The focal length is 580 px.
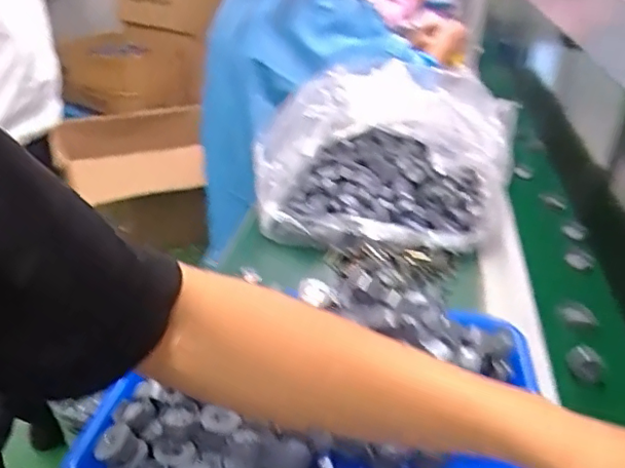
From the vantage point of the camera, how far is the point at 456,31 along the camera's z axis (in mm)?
1256

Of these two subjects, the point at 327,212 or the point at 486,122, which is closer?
the point at 327,212

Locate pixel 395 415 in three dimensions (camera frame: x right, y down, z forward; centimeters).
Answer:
(4.7, 10.3, 32.8)

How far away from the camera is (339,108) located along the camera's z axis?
79.7 cm

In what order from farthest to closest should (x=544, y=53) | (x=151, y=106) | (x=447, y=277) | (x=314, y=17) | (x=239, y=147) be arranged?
(x=151, y=106), (x=544, y=53), (x=239, y=147), (x=314, y=17), (x=447, y=277)

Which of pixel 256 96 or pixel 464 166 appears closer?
pixel 464 166

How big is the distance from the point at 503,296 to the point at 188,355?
1.476ft

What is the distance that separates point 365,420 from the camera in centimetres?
33.4

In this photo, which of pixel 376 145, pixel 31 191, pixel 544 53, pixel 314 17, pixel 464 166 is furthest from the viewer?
pixel 544 53

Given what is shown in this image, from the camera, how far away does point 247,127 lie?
1187 mm

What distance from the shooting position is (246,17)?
1226 millimetres

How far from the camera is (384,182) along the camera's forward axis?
0.77 metres

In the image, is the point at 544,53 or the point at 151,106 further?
the point at 151,106

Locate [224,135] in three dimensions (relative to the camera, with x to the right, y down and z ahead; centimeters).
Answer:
(-19.8, -22.1, 130.8)

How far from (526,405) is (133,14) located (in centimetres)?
252.6

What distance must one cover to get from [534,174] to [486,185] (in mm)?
293

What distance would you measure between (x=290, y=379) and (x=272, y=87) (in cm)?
86.0

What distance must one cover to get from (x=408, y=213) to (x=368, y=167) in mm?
106

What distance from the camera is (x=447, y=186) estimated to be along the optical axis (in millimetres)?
744

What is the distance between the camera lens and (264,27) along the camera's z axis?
3.802 feet

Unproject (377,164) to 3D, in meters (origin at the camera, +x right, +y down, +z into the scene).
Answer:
(0.089, -0.094, 0.786)

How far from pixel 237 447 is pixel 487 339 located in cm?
23.1

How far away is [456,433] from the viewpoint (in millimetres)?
320
